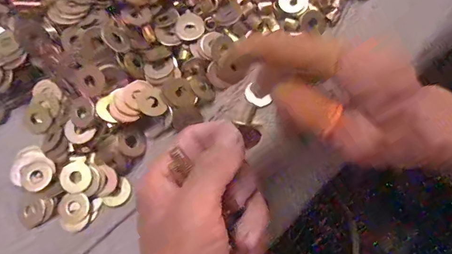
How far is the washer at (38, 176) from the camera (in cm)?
25.7
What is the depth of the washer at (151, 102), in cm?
25.8
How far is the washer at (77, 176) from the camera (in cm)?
25.5
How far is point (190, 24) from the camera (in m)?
0.277
